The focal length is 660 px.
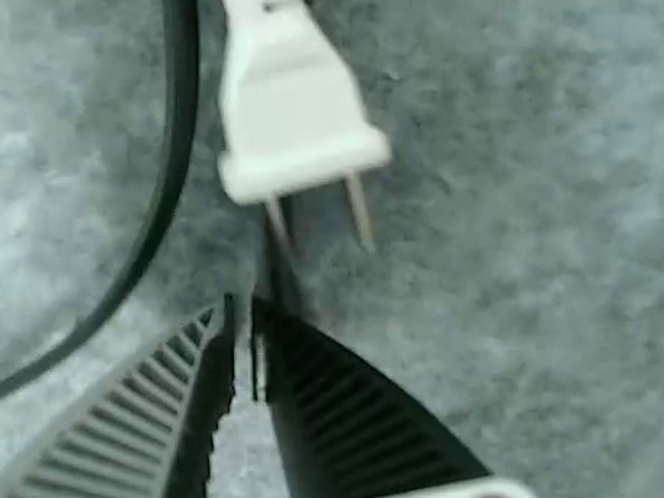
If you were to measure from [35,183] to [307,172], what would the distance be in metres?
0.041

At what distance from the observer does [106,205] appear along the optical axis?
96mm

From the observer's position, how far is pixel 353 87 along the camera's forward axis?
8.4cm

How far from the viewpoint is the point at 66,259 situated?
0.100 metres

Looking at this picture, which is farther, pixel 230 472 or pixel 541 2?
pixel 230 472

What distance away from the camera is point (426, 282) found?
0.106 m

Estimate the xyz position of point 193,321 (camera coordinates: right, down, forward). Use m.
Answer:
(-0.022, 0.011, 0.103)

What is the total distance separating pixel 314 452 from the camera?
0.083 meters

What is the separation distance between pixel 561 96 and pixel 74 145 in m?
0.069

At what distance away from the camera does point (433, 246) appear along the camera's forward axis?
103 millimetres

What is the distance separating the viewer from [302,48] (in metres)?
0.083

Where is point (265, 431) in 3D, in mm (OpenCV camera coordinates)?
(-12, 32, 119)

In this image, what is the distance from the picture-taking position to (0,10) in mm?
82

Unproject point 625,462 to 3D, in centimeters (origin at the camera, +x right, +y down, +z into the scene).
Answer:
(5.3, 3.9, 12.6)

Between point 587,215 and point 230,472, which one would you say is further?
point 230,472

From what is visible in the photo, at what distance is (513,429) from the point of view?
12.1 cm

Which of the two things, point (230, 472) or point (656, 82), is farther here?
point (230, 472)

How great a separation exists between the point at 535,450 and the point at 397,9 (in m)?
0.082

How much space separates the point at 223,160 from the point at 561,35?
0.160ft

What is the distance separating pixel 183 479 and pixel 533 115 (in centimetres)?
6.7

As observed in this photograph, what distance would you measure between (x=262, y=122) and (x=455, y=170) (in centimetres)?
3.0
